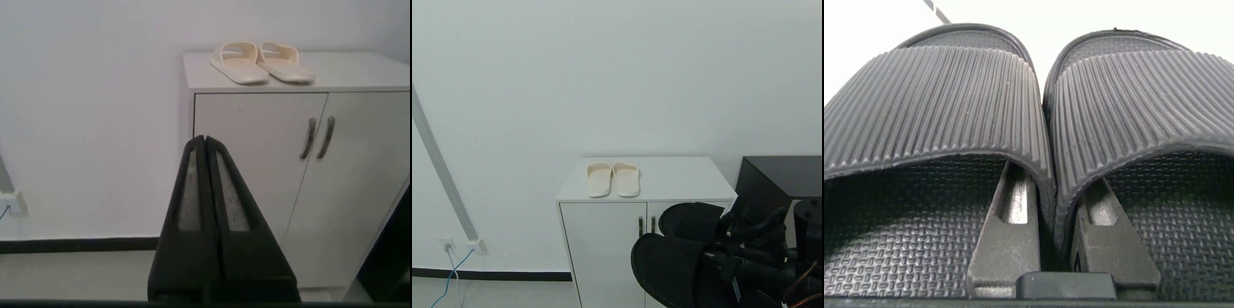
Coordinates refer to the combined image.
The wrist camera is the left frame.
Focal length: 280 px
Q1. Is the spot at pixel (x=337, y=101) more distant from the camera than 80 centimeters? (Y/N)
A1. N

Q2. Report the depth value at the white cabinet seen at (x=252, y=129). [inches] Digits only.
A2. 19.3

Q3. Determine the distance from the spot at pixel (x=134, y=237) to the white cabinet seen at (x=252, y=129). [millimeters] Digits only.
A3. 638

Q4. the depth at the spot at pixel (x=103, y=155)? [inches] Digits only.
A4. 29.8

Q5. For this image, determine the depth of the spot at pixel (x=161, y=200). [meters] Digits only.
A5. 0.867

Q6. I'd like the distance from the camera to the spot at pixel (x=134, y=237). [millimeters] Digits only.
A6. 932

